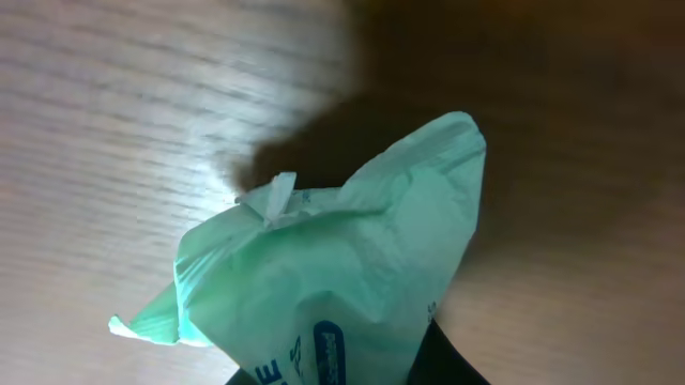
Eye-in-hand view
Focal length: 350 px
Need depth of the pale green packet located at (343, 266) from the camera. Answer in a sentence. -> It's about 65 mm away.
What distance is the surface at (622, 123) from the camera at? Tell me briefly. -> 73 mm, roughly.
the depth at the surface at (93, 120)? Answer in a sentence. -> It's 83 mm away.
Determine whether the surface at (661, 85) is positioned at a distance of less than 40 mm from the camera. (yes/no) -> no
I need to know which of the surface at (434, 164) and the surface at (132, 239) is farther from the camera. Answer in a sentence. -> It's the surface at (132, 239).
Report the depth value at the surface at (614, 94). Answer in a sentence. -> The camera is 70 mm from the surface at (614, 94).
Tell me how far into the scene the surface at (514, 201) sits, measured from the camera. Answer in a sentence. -> Its depth is about 85 mm.
